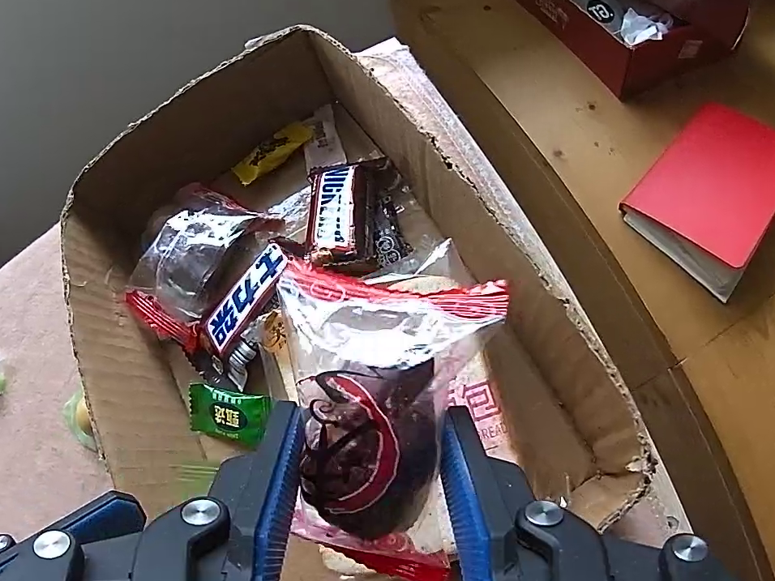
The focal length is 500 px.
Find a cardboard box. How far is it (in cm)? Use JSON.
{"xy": [572, 425], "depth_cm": 18.7}
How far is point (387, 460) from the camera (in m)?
0.10
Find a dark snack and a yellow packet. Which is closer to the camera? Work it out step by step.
Dark snack: pixel (370, 454), depth ≈ 9.6 cm
Yellow packet: pixel (271, 154), depth ≈ 26.4 cm
Comparison: 9.6 < 26.4
Closer to the camera: dark snack
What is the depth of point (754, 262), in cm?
41.4
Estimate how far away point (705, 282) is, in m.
0.42
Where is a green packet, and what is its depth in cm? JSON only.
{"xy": [225, 414], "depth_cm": 22.2}
